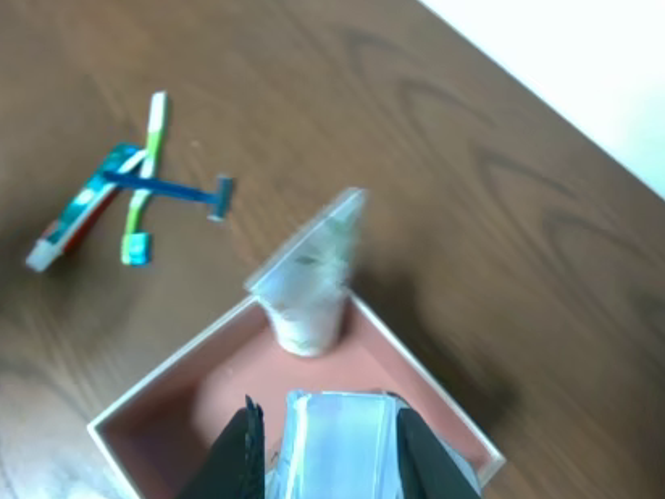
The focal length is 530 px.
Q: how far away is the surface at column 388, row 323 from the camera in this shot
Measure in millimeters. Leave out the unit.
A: 459
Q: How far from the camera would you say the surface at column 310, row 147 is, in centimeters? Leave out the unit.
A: 52.6
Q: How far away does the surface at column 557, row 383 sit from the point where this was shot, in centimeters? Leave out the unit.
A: 44.6
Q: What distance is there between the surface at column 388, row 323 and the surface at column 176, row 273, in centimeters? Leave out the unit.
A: 19.3
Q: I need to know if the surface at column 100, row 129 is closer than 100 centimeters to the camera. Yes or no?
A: yes
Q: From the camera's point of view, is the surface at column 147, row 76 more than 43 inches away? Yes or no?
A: no
